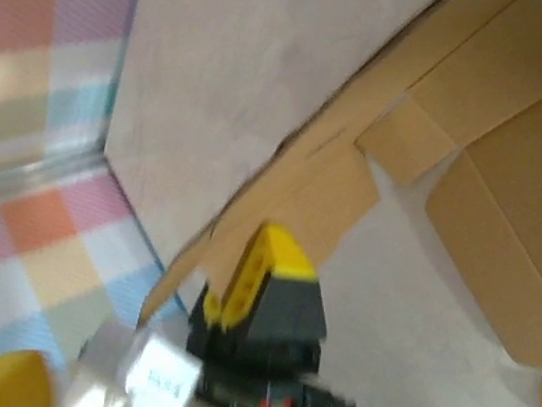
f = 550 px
From this vantage point, how far off is the point at (405, 335)? Roughly is fine. Spell it out.

forty-three centimetres

How much more distant from the viewpoint is the point at (34, 302) than the point at (175, 146)? Roughly is fine. Spell it out.

thirteen centimetres

What is the depth value of the point at (91, 45)? Roughly is fine. Spell it out.

sixty-eight centimetres

Would the point at (366, 138) be farther from the viewpoint than the point at (223, 309)?

yes

For this image, determine the depth of the point at (260, 374). Roughly is fine. Spell it out.

twenty-seven centimetres

